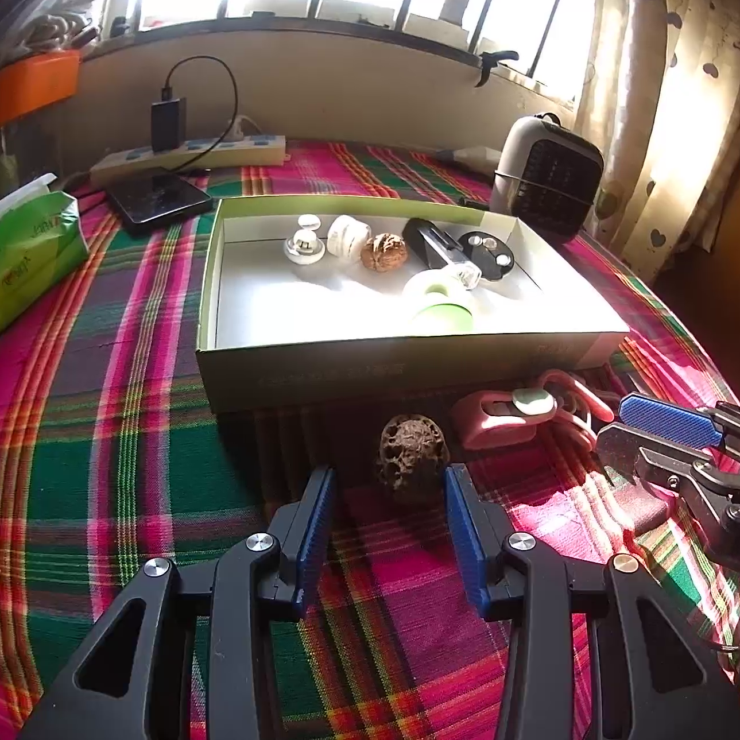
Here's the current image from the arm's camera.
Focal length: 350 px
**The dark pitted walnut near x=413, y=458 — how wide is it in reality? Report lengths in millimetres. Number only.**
25

